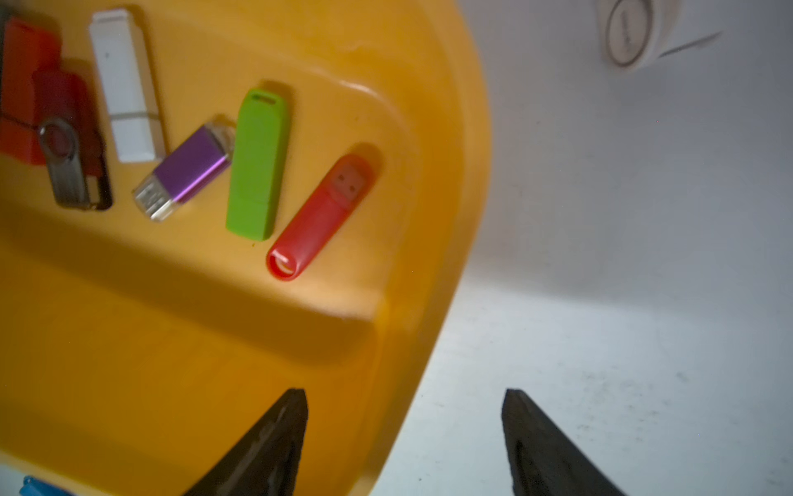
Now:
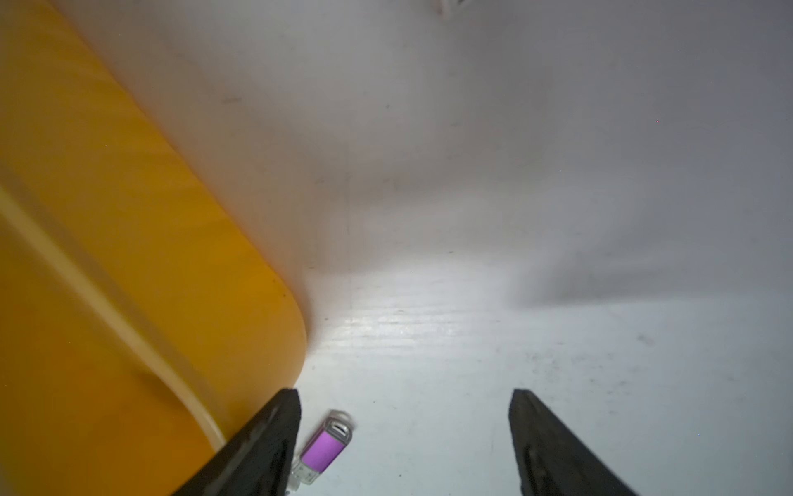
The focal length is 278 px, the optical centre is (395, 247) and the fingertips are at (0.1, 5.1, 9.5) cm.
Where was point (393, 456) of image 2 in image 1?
[420, 457]
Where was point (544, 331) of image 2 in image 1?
[604, 354]
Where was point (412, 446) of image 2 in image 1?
[444, 449]
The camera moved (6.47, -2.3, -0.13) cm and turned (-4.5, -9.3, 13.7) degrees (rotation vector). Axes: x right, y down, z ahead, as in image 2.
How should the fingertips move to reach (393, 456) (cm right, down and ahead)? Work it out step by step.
Same point in image 1: (420, 457)
Lens distortion: small
With the camera's turn undone = (420, 457) rotated by (4.5, 9.3, -13.7) degrees = (510, 416)
Shift in x = 510 - 393 = 117 px
Pixels from centre = 510 - 395 = 115 px
Depth = (focal length * move right - pixels from centre * move ahead) / shift = (278 * 6.47 - 115 * (-0.13)) / 117 = (1798.66 - (-14.95)) / 117 = 1813.61 / 117 = 15.5 cm
Right of the camera ≈ -0.1 cm
Down from the camera ≈ 10.8 cm
Offset = (right, down, depth) - fingertips = (-0.1, 10.8, 15.5) - (0.1, 5.1, 9.5) = (-0.2, 5.7, 6.0) cm
Between the fingers? no
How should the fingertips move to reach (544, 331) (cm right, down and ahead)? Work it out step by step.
Same point in image 1: (604, 354)
Lens distortion: small
With the camera's turn undone = (604, 354) rotated by (4.5, 9.3, -13.7) degrees = (700, 280)
Shift in x = 700 - 544 = 156 px
Pixels from centre = 700 - 395 = 305 px
Depth = (focal length * move right - pixels from centre * move ahead) / shift = (278 * 6.47 - 305 * (-0.13)) / 156 = (1798.66 - (-39.65)) / 156 = 1838.31 / 156 = 11.8 cm
Right of the camera ≈ 6.3 cm
Down from the camera ≈ 3.3 cm
Offset = (right, down, depth) - fingertips = (6.3, 3.3, 11.8) - (0.1, 5.1, 9.5) = (6.2, -1.8, 2.3) cm
Between the fingers? no
